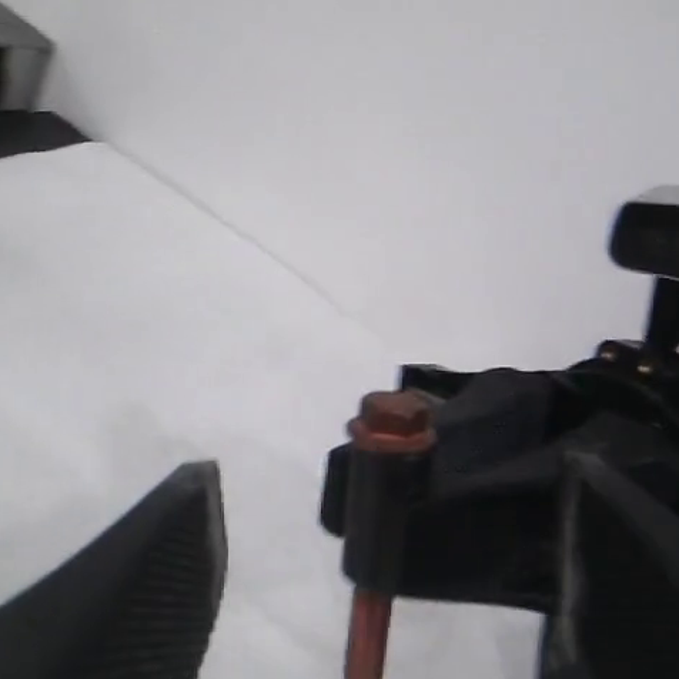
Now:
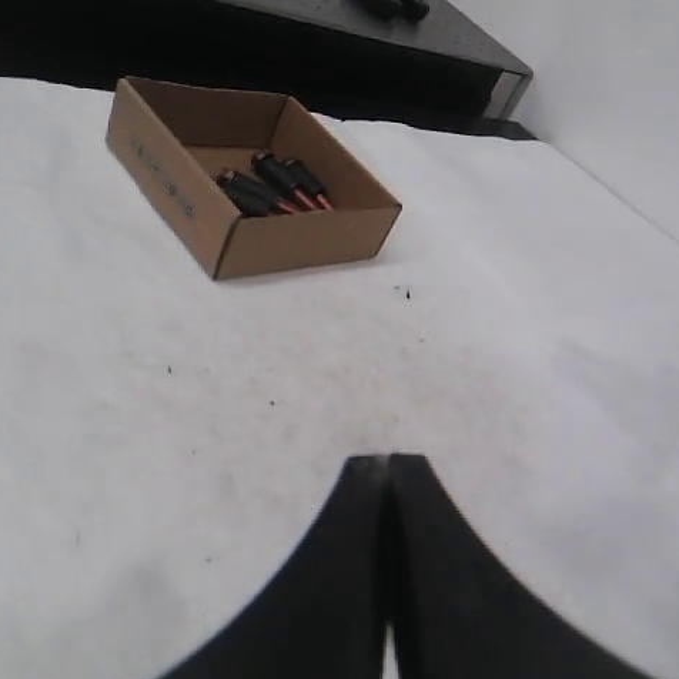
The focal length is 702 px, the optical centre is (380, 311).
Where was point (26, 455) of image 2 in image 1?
out of view
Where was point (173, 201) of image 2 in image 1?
out of view
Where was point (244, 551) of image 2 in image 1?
out of view
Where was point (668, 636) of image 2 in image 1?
out of view
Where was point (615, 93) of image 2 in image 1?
[327, 93]
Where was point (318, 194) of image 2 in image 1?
out of view
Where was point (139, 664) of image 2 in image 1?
out of view
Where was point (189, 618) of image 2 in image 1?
out of view
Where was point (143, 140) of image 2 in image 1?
out of view
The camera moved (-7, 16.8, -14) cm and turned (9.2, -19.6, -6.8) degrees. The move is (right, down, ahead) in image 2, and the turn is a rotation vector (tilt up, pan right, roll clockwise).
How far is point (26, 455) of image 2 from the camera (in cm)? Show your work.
In image 1: out of view, so can't triangulate
Depth by eye ≈ 29.9 cm
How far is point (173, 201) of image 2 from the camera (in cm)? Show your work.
In image 1: out of view, so can't triangulate
Depth by eye ≈ 44.1 cm
